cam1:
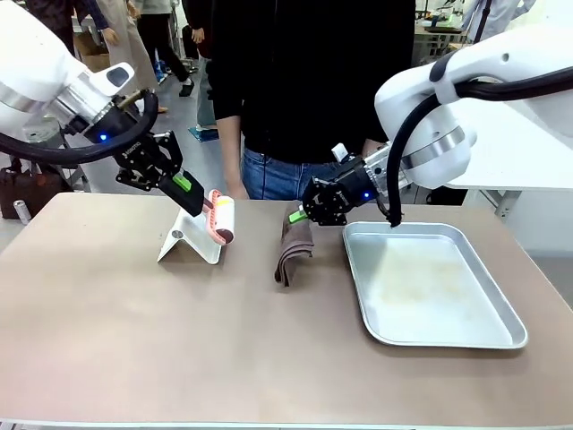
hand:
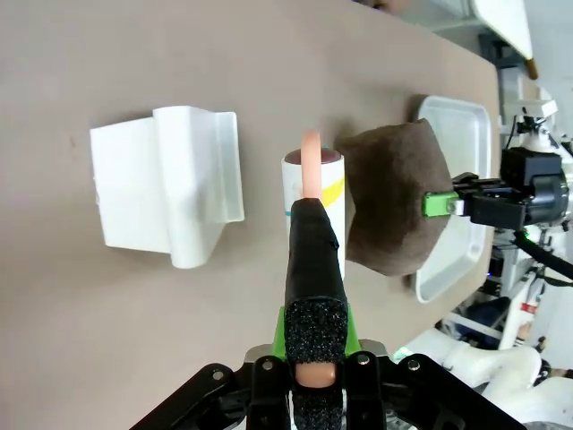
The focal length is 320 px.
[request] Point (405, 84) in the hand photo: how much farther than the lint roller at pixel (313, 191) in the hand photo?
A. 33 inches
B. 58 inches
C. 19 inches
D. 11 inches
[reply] D.
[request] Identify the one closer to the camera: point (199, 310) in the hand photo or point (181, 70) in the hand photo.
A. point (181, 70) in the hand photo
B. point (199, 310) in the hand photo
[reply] A.
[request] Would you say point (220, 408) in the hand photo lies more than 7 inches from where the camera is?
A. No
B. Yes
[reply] A.
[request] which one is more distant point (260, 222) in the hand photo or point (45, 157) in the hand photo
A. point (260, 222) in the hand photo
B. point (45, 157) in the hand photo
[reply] A.
